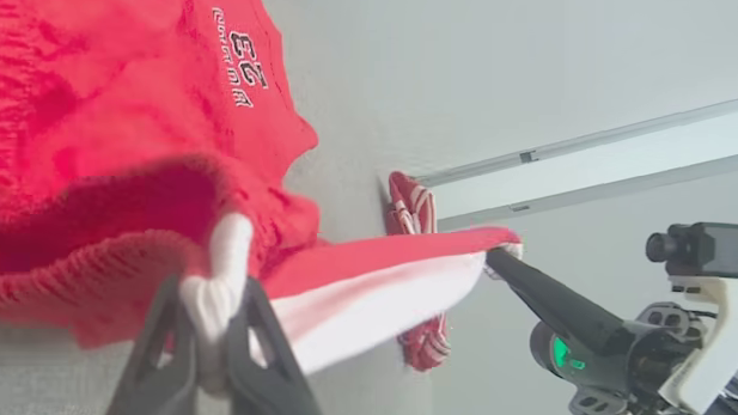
Seen from the camera, pixel (687, 383) lies at a depth of 339 mm.
The range from the camera to pixel (389, 83) is 1131 mm.
The Euclidean distance from pixel (389, 83) to pixel (451, 151) measures 168 mm.
The image puts pixel (660, 191) at a depth of 1113 mm.
